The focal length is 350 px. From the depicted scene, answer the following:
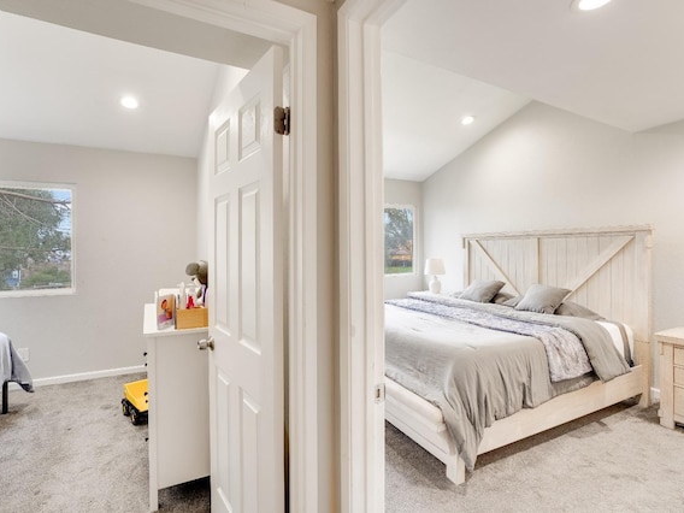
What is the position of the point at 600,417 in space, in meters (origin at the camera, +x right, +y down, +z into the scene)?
(2.05, 1.28, 2.79)

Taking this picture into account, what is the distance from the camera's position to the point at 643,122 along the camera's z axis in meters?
2.98

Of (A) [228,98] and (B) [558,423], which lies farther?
(B) [558,423]

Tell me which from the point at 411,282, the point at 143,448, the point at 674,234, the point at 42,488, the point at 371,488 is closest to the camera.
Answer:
the point at 371,488

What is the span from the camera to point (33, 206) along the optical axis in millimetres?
3374

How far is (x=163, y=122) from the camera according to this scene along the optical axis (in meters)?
3.38

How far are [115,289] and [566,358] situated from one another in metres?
4.16

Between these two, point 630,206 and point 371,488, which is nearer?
point 371,488

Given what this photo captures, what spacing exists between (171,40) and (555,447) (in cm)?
311

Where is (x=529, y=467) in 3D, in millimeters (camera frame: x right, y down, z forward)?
(1145, 1293, 2147)

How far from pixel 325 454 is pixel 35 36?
3.22 m

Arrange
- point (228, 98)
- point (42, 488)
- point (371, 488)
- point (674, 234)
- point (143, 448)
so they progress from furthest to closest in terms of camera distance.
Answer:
point (674, 234) > point (143, 448) > point (42, 488) > point (228, 98) > point (371, 488)

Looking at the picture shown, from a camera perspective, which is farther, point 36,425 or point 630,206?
point 630,206

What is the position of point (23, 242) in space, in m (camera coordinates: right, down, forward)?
(-3.08, -0.13, 3.35)

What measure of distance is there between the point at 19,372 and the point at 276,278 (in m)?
3.09

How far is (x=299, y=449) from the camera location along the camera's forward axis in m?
1.12

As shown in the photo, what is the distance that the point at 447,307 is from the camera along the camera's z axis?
3.72 meters

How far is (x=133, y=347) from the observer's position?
375cm

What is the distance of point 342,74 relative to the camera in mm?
1107

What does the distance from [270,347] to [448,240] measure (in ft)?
14.9

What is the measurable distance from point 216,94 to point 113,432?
9.24 ft

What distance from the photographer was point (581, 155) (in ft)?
11.8

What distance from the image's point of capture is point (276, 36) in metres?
1.13
